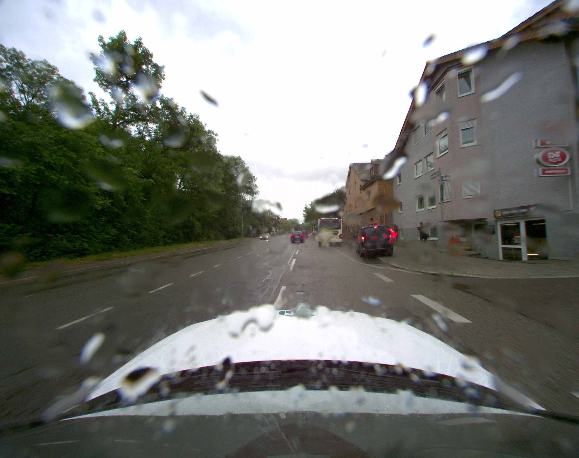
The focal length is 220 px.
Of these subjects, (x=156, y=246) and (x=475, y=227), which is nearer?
(x=475, y=227)

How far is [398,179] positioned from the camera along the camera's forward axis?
21.5 metres

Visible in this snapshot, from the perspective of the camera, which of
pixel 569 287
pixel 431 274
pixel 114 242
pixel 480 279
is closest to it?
pixel 569 287

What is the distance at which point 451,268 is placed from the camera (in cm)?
768

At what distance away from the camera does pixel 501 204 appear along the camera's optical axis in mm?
10387

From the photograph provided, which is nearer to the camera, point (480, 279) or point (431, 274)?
point (480, 279)

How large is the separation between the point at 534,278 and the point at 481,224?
680 centimetres

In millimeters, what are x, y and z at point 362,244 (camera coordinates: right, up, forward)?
(3912, -960, 12245)

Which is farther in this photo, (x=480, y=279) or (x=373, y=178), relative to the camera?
(x=373, y=178)

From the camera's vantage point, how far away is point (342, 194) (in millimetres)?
46721

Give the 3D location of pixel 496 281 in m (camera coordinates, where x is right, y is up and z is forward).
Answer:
(5.72, -1.49, 6.10)

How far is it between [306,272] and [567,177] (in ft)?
32.6

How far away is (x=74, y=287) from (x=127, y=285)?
1.84 meters

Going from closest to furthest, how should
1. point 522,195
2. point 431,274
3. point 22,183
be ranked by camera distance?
point 431,274 < point 522,195 < point 22,183

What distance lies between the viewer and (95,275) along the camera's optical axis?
28.3ft

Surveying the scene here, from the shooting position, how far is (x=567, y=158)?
773cm

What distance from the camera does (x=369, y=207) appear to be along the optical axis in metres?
25.5

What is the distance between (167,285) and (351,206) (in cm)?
3173

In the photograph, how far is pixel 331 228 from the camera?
2195cm

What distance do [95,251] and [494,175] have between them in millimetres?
24562

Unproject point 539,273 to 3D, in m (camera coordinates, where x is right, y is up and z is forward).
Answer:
(7.47, -1.36, 6.58)

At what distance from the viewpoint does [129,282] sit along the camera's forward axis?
6802 millimetres

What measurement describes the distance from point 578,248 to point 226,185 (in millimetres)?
37173
